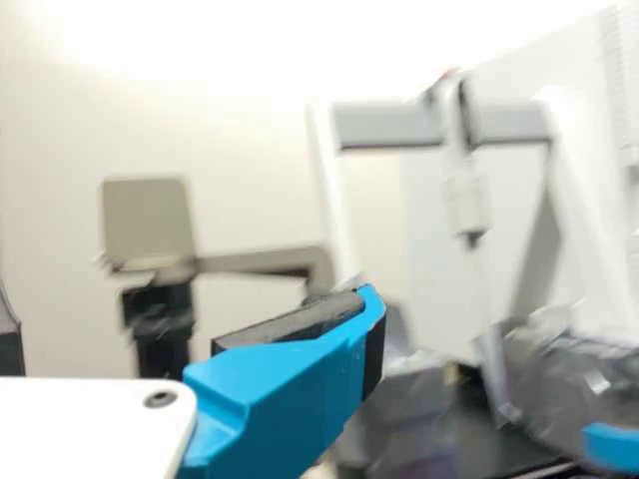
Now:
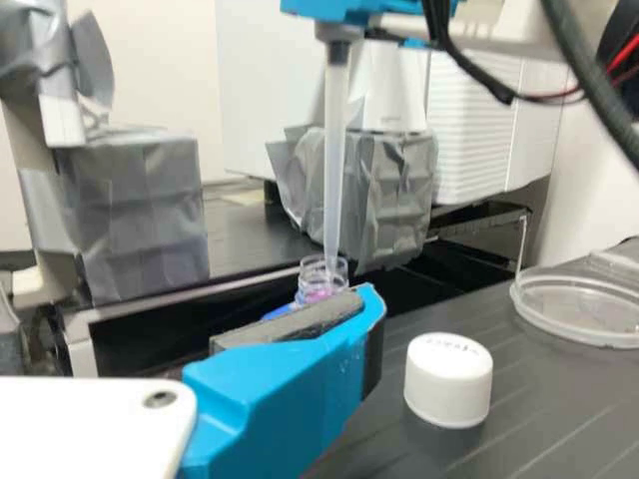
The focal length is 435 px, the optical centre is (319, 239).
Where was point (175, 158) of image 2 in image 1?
[430, 383]
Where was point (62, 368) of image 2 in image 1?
out of view
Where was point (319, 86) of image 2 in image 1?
[516, 286]
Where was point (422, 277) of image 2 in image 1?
out of view
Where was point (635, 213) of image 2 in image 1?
out of view
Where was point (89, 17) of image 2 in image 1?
[397, 305]
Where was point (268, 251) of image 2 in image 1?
[493, 454]
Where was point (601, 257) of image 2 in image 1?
out of view
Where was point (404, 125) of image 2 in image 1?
[628, 339]
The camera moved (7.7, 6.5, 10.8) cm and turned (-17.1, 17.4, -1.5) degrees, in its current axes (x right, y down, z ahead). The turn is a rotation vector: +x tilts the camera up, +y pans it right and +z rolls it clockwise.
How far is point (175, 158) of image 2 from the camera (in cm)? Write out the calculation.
Same point in image 1: (430, 383)
Lens distortion: small
Corrected for the turn = (430, 383) rotated by (17.1, -17.4, 1.5) degrees = (291, 246)
Parallax in x = 291 - 175 = 116 px
Pixels from centre = 291 - 319 = -28 px
Depth = (focal length * move right - pixels from centre * move ahead) / parallax = (435 * 7.7 - (-28) * 10.8) / 116 = (3349.5 - (-302.4)) / 116 = 3651.9 / 116 = 31.5 cm
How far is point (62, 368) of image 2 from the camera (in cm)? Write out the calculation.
Same point in image 1: out of view, so can't triangulate
Estimated depth ≈ 33.3 cm
